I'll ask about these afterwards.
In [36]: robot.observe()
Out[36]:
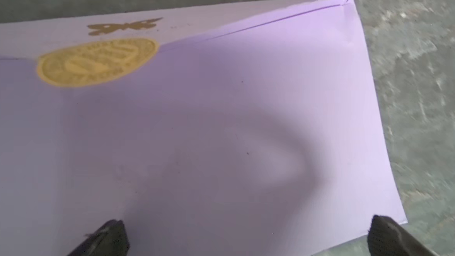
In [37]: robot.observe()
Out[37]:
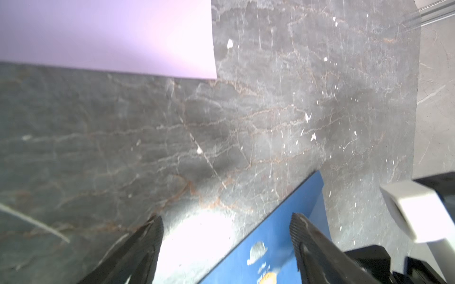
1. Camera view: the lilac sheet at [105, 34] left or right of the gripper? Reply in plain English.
Measured against the claw, the lilac sheet at [105, 34] lies left.
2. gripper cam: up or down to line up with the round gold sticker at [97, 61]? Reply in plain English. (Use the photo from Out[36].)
In the wrist camera frame, the gripper points at the round gold sticker at [97, 61] by going up.
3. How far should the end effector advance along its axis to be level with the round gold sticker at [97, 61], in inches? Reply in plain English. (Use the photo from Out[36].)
Counting only the direction the gripper points, the round gold sticker at [97, 61] is ahead of the jaw tips by 1.3 inches.
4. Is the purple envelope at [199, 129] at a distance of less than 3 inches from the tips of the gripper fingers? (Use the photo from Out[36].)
yes
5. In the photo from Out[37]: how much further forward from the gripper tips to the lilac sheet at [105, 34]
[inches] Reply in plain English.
The lilac sheet at [105, 34] lies ahead of the gripper tips, along the gripper axis, by 1.2 inches.
